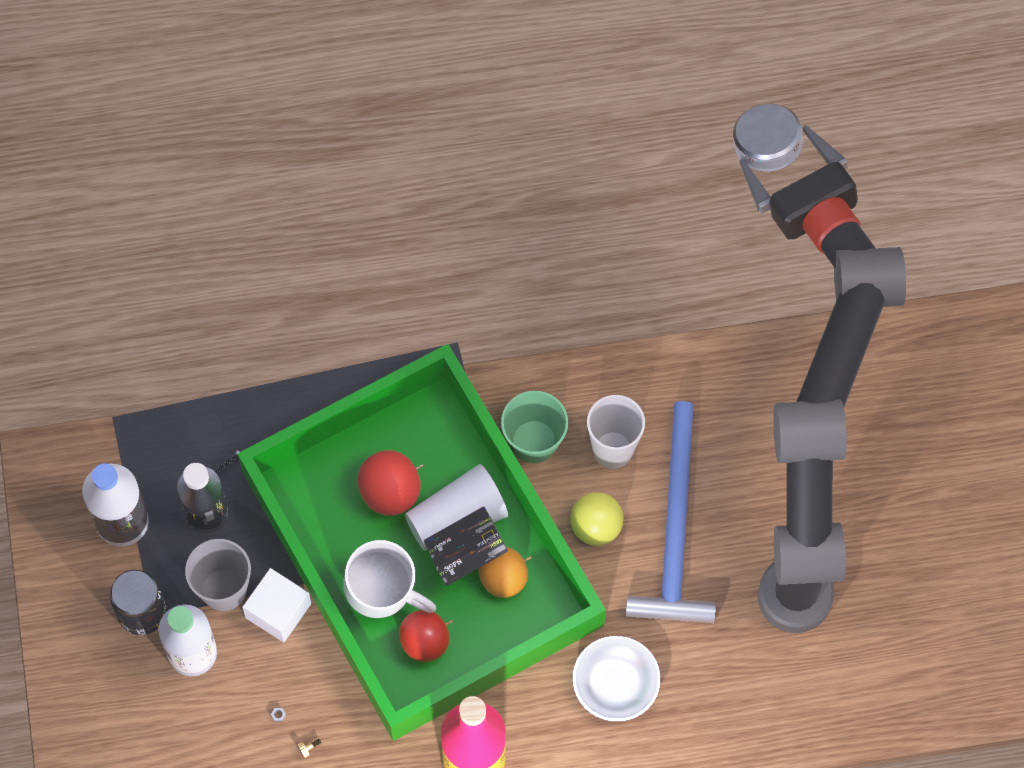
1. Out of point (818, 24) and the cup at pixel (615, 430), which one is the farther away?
point (818, 24)
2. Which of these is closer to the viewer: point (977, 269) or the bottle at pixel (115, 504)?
bottle at pixel (115, 504)
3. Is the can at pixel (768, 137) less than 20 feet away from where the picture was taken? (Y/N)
Y
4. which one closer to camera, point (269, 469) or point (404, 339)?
point (269, 469)
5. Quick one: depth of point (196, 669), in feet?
12.4
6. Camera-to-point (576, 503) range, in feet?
12.5
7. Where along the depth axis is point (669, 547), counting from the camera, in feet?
12.6
